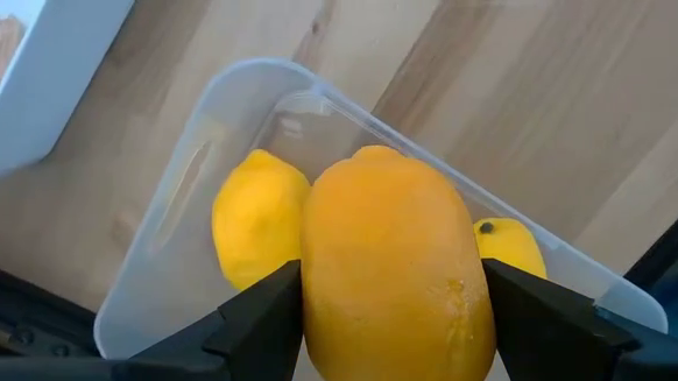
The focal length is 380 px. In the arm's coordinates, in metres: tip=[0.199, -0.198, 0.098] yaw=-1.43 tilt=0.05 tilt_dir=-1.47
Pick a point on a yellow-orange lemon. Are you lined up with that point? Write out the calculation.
Yellow-orange lemon: pixel (400, 280)
Spot straight below the gripper: (389, 279)
Offset right in the image: about -0.001 m
Offset up in the image: about 0.014 m
Image right, in the arm's axes = (cos(yaw), sin(yaw)) = (cos(-1.43), sin(-1.43)) = (0.140, -0.990)
Image up, in the arm's axes = (-sin(yaw), cos(yaw)) = (0.990, 0.140)
Move = offset right * image right + offset up * image up = -0.001 * (0.140, -0.990) + 0.014 * (0.990, 0.140) = (0.014, 0.003) m
Goal = tip + move = (0.199, -0.198) + (0.014, 0.003) = (0.213, -0.195) m
Distance to move = sqrt(0.014^2 + 0.003^2) = 0.014 m
Lined up (within 0.02 m)? 0.014 < 0.02, so yes
